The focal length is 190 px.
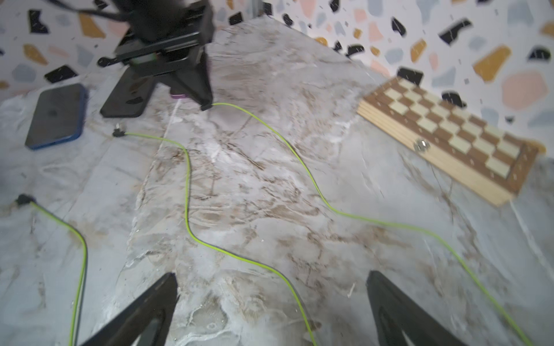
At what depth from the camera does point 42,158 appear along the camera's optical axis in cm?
29.5

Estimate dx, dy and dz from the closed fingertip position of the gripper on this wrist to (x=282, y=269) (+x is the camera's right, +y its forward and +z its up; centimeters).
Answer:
(1.0, 12.6, -5.3)

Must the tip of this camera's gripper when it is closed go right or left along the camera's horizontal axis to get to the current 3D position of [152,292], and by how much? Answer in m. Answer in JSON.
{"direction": "left", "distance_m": 0.050}

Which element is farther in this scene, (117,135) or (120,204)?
(117,135)

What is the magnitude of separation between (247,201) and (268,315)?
125 mm

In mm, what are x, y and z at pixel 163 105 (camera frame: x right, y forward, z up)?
(-208, 370, 117)

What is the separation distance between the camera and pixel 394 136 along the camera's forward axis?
33.7cm

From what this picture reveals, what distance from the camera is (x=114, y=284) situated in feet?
0.682

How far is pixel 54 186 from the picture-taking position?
27.0 centimetres

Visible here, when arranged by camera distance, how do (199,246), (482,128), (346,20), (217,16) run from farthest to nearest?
(217,16) → (346,20) → (482,128) → (199,246)

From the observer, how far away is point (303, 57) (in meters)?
0.487

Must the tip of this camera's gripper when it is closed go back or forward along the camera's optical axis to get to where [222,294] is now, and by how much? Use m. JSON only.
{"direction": "forward", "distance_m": 0.111}

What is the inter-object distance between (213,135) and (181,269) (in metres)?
0.196

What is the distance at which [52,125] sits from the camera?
0.324 metres

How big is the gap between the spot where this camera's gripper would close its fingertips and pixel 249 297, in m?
0.135

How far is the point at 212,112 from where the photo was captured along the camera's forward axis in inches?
14.27

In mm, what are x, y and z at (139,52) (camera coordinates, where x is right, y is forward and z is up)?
(-137, 200, 114)

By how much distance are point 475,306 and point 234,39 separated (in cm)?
65.5

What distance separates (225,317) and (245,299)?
0.024 meters

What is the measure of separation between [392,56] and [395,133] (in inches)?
9.38

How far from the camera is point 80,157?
29.8 centimetres

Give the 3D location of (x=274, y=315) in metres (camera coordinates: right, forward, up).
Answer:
(0.002, 0.197, -0.137)

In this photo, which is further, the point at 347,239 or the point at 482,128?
the point at 482,128

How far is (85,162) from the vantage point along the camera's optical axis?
0.294 metres

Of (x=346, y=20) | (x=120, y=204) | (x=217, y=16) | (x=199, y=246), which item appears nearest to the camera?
(x=199, y=246)

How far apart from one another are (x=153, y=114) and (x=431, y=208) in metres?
0.472

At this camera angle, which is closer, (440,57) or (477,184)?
(477,184)
